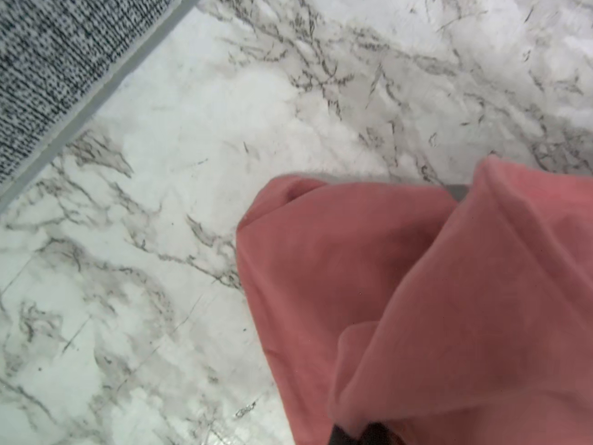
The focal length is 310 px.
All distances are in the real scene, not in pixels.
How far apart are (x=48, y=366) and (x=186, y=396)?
0.071m

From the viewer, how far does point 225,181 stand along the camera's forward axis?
0.615 ft

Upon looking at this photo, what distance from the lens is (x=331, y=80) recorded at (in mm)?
194

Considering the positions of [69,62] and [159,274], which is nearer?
[159,274]

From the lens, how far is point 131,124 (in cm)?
20.5

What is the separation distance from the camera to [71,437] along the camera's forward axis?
6.51 inches

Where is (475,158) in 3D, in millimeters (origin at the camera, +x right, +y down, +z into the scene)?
(107, -36, 168)

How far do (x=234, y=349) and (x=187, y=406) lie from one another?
0.033m

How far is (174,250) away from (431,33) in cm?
20.0

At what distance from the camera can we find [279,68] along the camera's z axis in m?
0.201

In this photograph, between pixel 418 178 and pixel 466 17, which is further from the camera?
pixel 466 17

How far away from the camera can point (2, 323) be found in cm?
18.6

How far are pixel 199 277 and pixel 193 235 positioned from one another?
0.074ft

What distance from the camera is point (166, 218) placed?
0.187 meters

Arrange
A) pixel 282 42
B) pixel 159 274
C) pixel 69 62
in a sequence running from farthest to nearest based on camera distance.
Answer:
pixel 69 62
pixel 282 42
pixel 159 274

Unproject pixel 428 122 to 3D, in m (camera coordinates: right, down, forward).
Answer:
(0.081, -0.057, 0.178)

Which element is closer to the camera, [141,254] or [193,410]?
[193,410]

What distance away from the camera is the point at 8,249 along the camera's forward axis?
19.6 cm

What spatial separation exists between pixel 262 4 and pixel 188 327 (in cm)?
19.1

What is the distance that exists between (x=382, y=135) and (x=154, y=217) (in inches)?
5.38

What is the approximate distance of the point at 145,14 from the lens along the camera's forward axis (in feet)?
0.916

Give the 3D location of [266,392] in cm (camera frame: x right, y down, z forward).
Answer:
(-1.4, 8.1, 15.5)

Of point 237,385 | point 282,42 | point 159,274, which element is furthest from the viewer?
point 282,42
